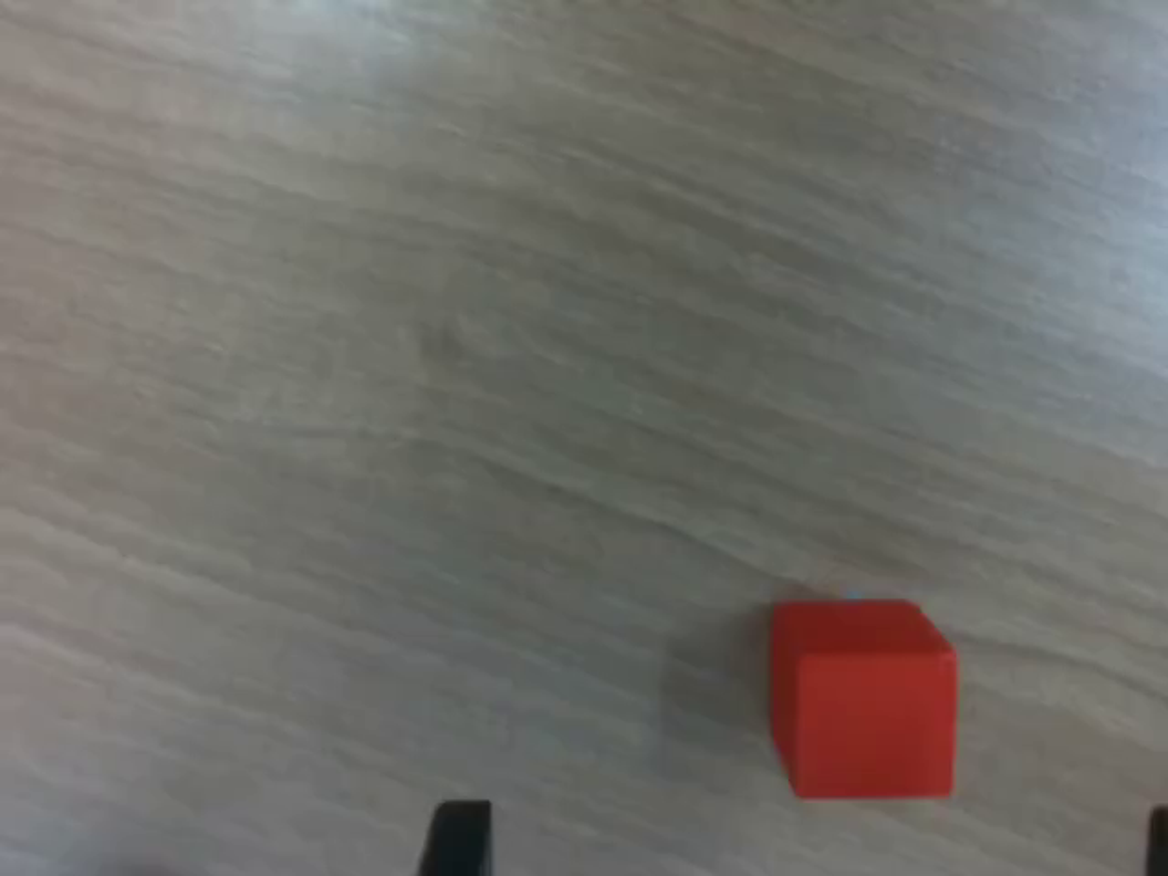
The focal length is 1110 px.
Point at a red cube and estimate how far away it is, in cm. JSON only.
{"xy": [862, 670], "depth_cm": 17.7}
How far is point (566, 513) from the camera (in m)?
0.200
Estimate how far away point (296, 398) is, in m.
0.196
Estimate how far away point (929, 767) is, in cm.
18.0
